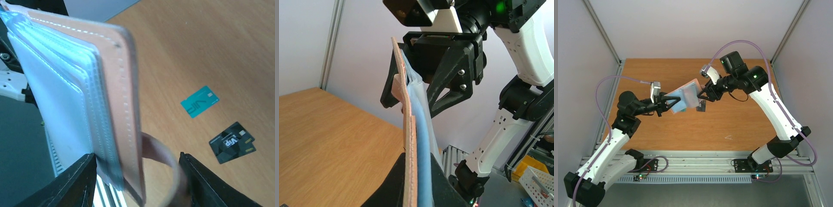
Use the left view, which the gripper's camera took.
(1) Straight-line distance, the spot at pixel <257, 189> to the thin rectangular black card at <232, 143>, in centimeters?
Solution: 10 centimeters
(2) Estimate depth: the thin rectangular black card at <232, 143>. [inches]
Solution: 15 inches
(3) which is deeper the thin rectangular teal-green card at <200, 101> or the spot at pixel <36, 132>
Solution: The spot at pixel <36, 132>
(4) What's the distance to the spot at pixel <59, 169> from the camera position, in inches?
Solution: 19 inches
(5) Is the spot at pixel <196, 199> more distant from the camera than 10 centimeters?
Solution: No
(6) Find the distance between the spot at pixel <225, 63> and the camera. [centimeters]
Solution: 46 centimeters
